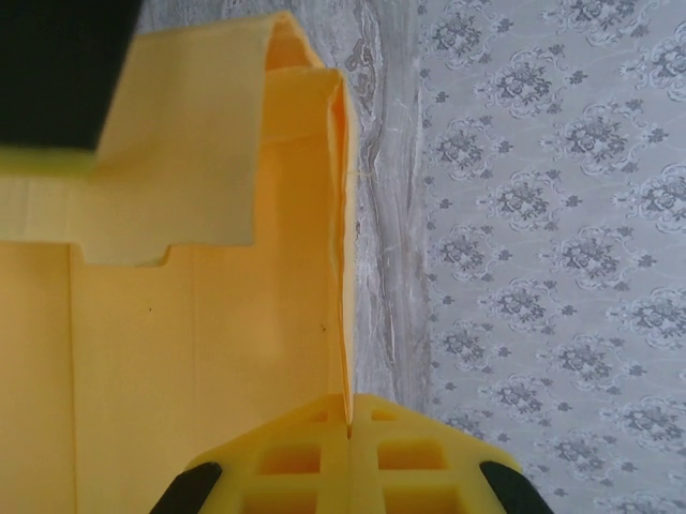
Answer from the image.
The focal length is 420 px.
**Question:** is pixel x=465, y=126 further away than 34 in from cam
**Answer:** no

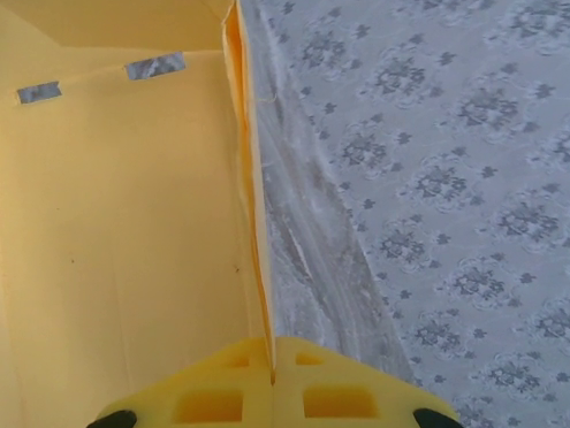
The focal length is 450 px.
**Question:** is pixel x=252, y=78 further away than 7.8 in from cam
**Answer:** yes

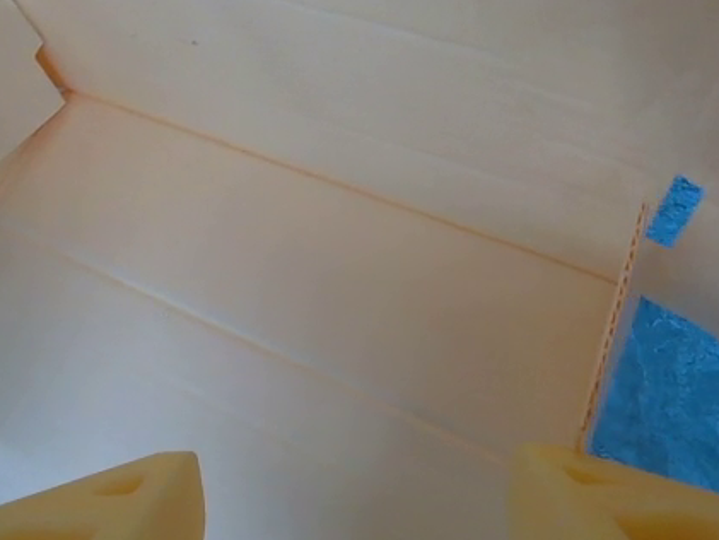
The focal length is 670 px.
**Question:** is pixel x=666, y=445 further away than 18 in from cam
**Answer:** no

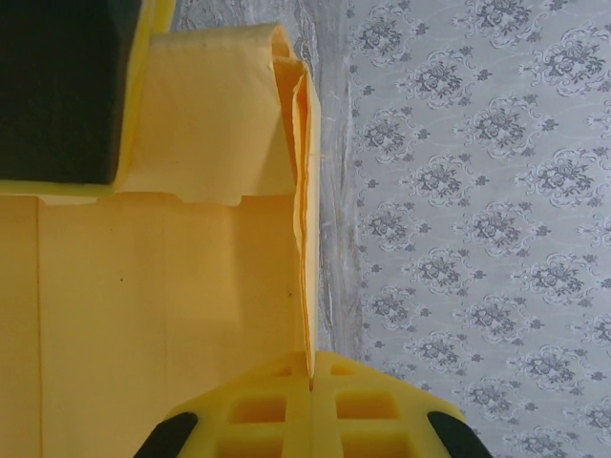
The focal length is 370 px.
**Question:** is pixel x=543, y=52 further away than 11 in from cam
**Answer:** yes

